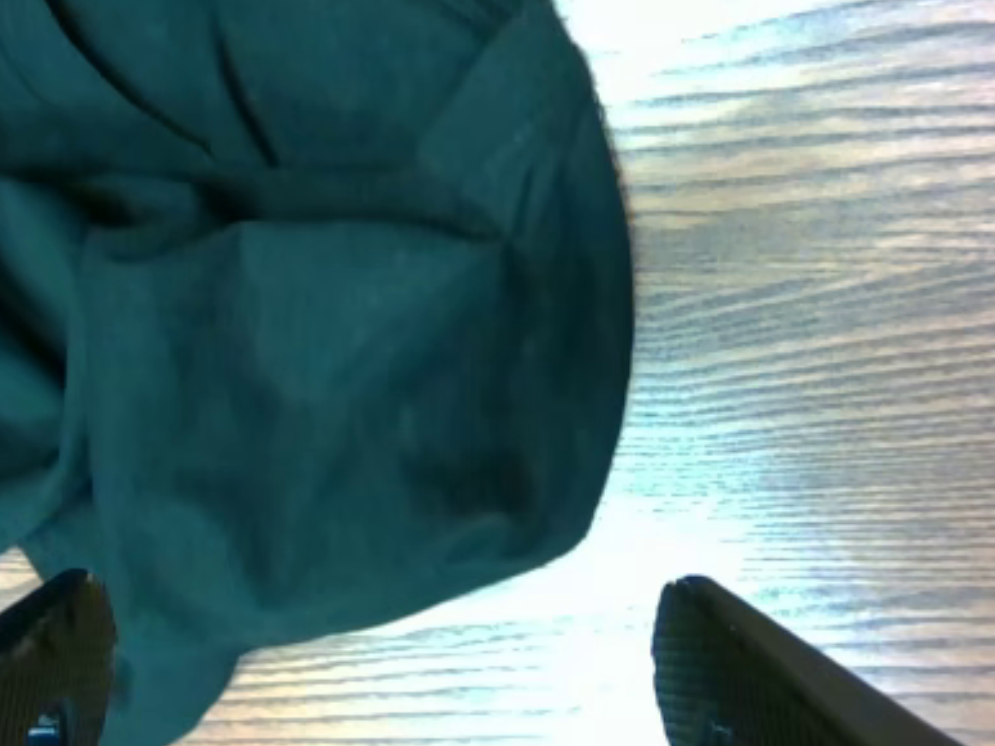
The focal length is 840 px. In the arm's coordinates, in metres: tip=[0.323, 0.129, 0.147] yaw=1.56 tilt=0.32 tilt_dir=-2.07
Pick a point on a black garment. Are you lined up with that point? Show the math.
Black garment: pixel (116, 199)
Where the gripper would land: (531, 304)
Offset right in the image ≈ -0.125 m
Offset up in the image ≈ 0.023 m
Image right, in the arm's axes = (cos(yaw), sin(yaw)) = (cos(1.56), sin(1.56)) = (0.011, 1.000)
Image up, in the arm's axes = (-sin(yaw), cos(yaw)) = (-1.000, 0.011)
Move = offset right × image right + offset up × image up = -0.125 × (0.011, 1.000) + 0.023 × (-1.000, 0.011) = (-0.024, -0.125) m
Goal = tip + move = (0.323, 0.129) + (-0.024, -0.125) = (0.299, 0.004) m
Length of the move = √((-0.024)² + (-0.125)²) = 0.127 m
Lined up (within 0.02 m)? 0.127 ≥ 0.02, so no
